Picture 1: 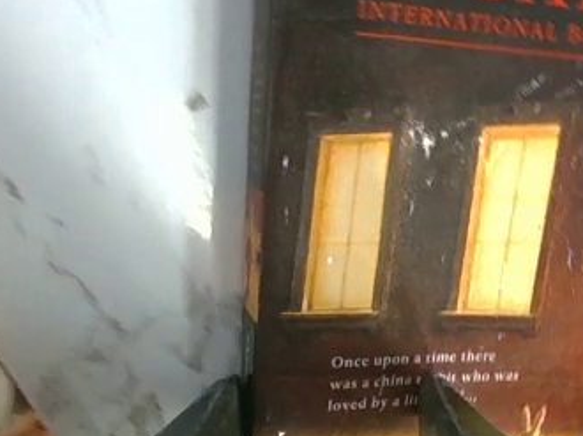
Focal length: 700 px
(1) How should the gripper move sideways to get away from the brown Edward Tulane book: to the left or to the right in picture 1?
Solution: left
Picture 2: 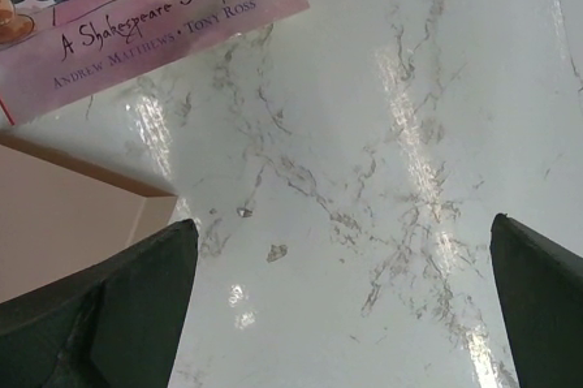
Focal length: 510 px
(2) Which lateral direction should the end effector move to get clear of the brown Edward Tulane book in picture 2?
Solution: right
